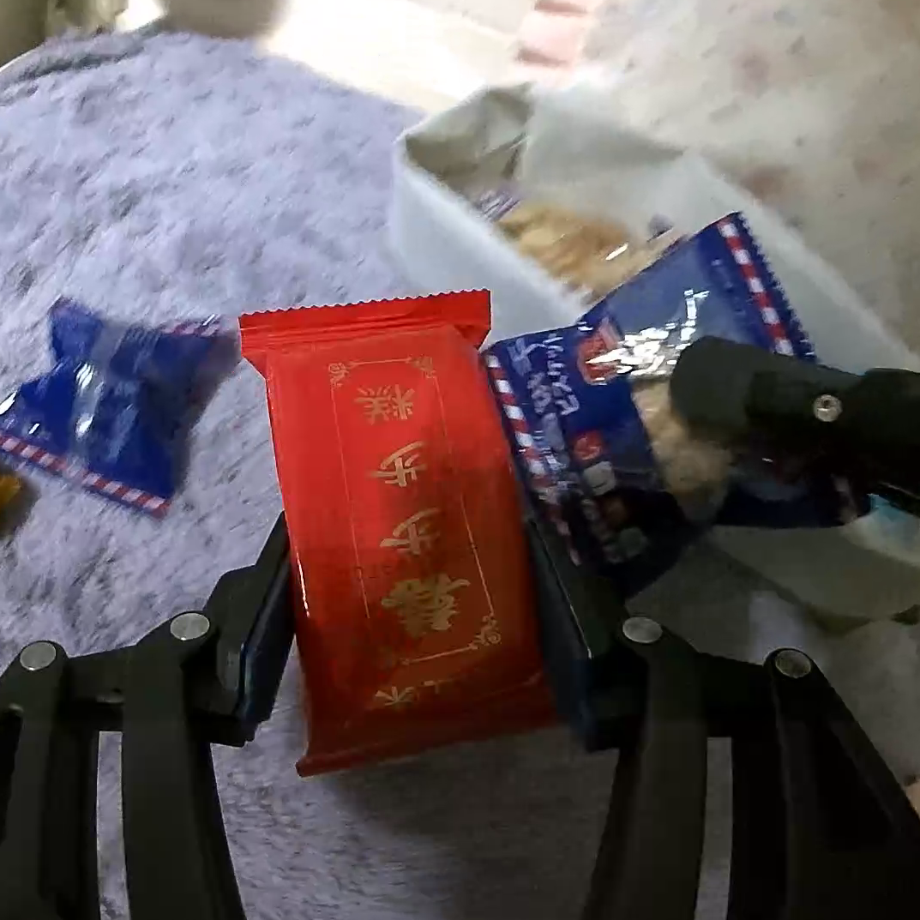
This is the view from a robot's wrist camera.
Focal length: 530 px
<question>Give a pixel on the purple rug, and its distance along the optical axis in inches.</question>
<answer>(63, 221), 9 inches</answer>
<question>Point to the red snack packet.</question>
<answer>(406, 496)</answer>
